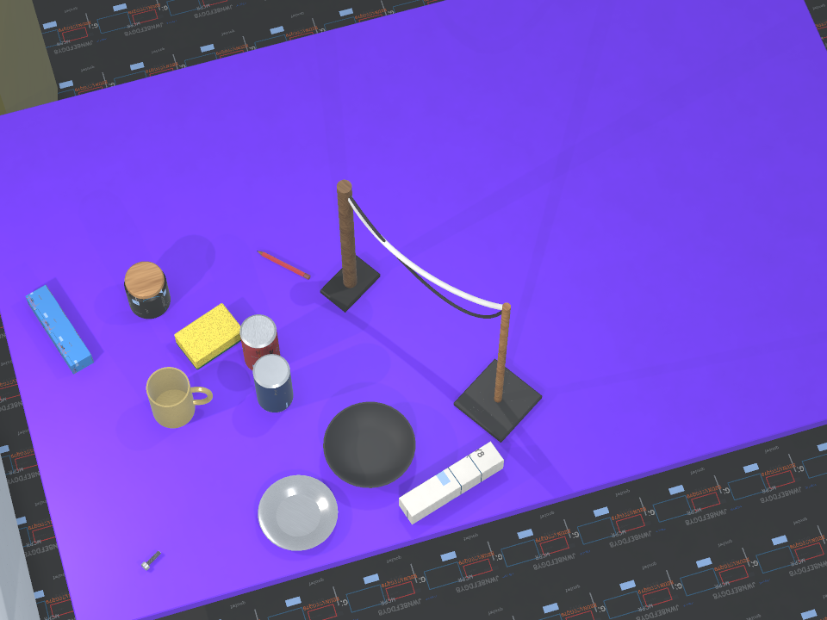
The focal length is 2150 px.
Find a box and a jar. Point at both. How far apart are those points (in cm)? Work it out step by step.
Box: at (59, 329), depth ~ 392.3 cm
Jar: at (146, 290), depth ~ 388.9 cm
Gap in the image plane ~ 17.8 cm
Depth gap = 392.3 - 388.9 = 3.4 cm
Straight-line distance = sqrt(gap in the image plane**2 + depth gap**2) = sqrt(17.8**2 + 3.4**2) = 18.1 cm
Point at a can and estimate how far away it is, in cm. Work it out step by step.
Location: (258, 338)
Edges: (242, 344), (277, 338)
Size in the image = sqrt((277 - 242)**2 + (344 - 338)**2) = 36 px
Actual size ~ 6.3 cm
Depth = focal length * actual size / size in the image = 2150 * 6.3 / 36 = 376.2 cm
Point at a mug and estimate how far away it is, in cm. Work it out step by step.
Location: (173, 397)
Edges: (153, 374), (192, 415)
Size in the image = sqrt((192 - 153)**2 + (415 - 374)**2) = 57 px
Actual size ~ 10.3 cm
Depth = focal length * actual size / size in the image = 2150 * 10.3 / 57 = 388.5 cm
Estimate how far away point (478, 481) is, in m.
3.829
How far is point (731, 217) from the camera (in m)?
4.063
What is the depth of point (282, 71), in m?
4.198
